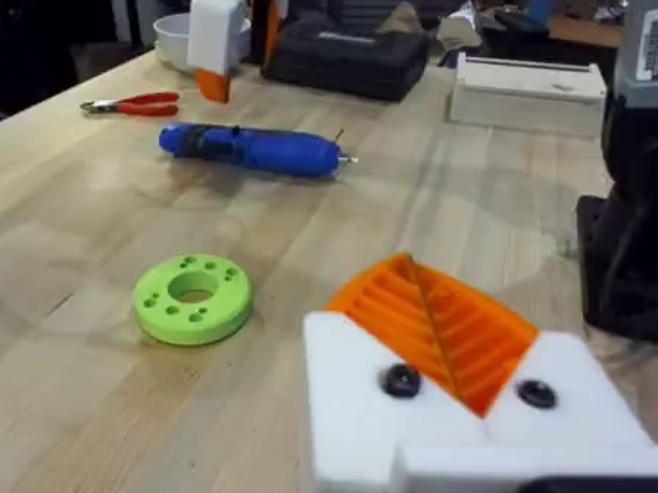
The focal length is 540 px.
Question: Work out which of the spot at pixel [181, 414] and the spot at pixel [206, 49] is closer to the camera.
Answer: The spot at pixel [181, 414].

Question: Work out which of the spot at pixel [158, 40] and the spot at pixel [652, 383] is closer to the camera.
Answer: The spot at pixel [652, 383].

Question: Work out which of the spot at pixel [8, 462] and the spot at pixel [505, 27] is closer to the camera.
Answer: The spot at pixel [8, 462].

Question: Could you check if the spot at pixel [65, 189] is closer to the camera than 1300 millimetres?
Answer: Yes.

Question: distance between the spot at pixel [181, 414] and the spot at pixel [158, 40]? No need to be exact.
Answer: 658 millimetres.

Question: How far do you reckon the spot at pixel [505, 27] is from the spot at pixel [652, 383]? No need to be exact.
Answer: 1259 millimetres.

